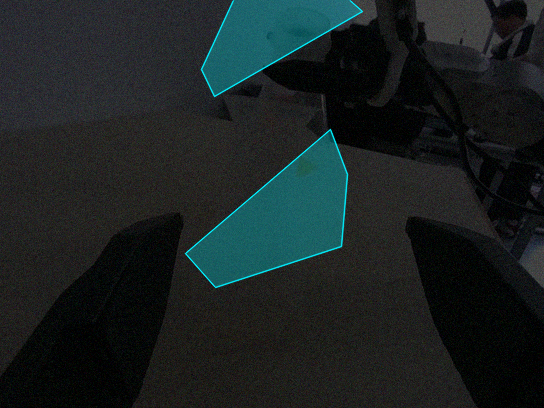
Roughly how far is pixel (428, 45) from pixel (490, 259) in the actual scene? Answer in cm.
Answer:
24.6
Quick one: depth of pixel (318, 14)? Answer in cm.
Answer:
25.1
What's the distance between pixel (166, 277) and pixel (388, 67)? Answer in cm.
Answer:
23.4
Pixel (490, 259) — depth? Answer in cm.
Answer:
6.8
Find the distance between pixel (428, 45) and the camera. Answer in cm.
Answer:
25.8
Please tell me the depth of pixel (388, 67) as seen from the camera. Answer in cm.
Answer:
25.0
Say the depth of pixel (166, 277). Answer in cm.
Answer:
8.7
